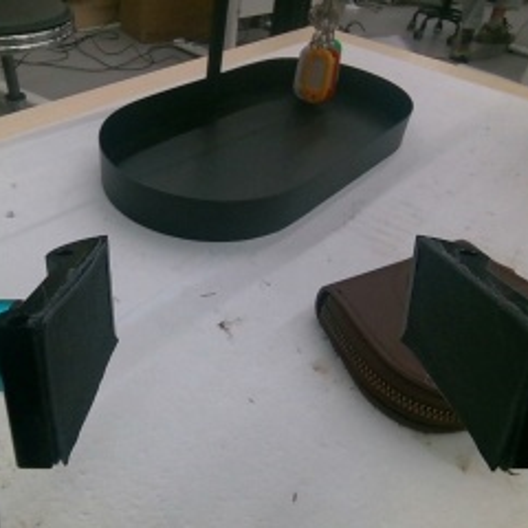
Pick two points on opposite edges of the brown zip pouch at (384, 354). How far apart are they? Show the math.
Physical size ≈ 7.2 cm
Edges: (359, 276), (407, 425)
Apparent size = sqrt((407 - 359)^2 + (425 - 276)^2) = 157 px
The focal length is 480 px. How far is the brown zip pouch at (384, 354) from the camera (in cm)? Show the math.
Depth = focal length * physical size / apparent size = 480 * 7.2 / 157 = 22.0 cm
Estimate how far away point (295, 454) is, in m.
0.194
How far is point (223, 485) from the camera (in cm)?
18.2
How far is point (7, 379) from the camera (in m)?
0.074
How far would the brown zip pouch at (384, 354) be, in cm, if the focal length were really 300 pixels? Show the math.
Depth = focal length * physical size / apparent size = 300 * 7.2 / 157 = 13.8 cm
